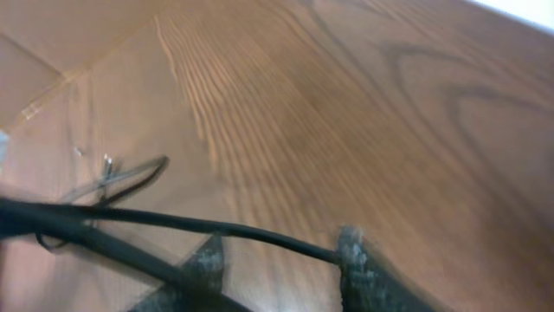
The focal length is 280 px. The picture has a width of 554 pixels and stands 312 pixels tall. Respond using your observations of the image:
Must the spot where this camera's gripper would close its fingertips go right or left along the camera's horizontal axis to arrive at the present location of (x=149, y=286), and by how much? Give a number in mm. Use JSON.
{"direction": "left", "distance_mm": 137}

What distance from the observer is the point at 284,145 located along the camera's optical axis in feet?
1.06

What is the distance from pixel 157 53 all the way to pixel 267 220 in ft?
1.45

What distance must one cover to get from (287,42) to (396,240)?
30.2cm

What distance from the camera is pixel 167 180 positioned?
1.223 ft

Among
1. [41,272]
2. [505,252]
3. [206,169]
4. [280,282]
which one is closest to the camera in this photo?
[505,252]

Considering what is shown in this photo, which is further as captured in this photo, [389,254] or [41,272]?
[41,272]

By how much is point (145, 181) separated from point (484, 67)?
0.42m

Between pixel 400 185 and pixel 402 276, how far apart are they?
2.99 inches

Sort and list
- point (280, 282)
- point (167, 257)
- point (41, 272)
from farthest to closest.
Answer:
1. point (41, 272)
2. point (167, 257)
3. point (280, 282)

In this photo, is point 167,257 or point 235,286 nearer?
point 235,286

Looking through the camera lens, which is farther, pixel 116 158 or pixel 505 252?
pixel 116 158

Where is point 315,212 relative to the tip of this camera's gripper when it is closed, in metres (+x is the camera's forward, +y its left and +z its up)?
(0.175, -0.040, -0.021)

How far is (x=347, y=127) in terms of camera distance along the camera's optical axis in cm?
29.9

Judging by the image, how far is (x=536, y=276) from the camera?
7.36 inches

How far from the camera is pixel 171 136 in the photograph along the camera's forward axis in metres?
0.41

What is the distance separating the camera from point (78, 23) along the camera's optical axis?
616mm

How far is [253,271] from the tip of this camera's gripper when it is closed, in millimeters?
190

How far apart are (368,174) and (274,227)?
0.10m

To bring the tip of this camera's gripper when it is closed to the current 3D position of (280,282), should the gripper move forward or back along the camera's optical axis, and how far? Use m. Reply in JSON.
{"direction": "forward", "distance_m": 0.158}

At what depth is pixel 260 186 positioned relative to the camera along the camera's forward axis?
1.014 feet

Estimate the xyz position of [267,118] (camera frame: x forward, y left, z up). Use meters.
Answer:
(0.353, 0.009, 0.045)

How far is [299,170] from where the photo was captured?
0.30 meters

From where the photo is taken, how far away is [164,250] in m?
0.32

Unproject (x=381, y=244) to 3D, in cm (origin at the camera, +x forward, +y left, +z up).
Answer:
(23.4, -8.9, -7.5)

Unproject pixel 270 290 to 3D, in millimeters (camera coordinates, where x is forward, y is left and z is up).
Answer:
(252, 3, -123)

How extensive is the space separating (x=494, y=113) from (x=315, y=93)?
6.96 inches
